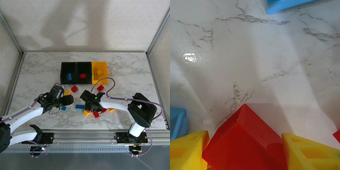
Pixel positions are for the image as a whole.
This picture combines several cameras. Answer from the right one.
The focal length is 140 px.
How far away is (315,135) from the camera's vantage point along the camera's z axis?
10.2 centimetres

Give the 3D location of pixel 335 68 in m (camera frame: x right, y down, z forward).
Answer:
(0.051, -0.011, 0.092)

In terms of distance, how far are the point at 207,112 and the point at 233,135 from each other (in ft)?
0.141

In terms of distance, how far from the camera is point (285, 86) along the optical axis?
0.097 meters

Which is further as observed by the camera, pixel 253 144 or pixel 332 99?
pixel 332 99

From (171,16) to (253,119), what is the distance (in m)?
0.090

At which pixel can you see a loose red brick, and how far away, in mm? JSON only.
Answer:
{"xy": [244, 127], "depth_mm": 72}

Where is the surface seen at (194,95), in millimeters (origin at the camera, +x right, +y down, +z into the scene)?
(-46, 8, 103)

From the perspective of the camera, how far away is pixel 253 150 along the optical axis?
0.073 m

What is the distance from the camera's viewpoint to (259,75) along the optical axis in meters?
0.097

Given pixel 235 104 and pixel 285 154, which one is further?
pixel 235 104

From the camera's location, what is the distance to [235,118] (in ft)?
0.270

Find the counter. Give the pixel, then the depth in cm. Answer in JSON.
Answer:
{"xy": [255, 53], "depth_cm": 9.4}

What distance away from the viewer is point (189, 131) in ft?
0.360

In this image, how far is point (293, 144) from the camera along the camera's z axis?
2.91 inches

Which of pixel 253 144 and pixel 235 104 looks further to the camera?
pixel 235 104

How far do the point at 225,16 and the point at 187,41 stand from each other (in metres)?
0.033

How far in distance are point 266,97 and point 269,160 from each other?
0.131 feet

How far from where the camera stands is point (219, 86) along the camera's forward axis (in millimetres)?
100
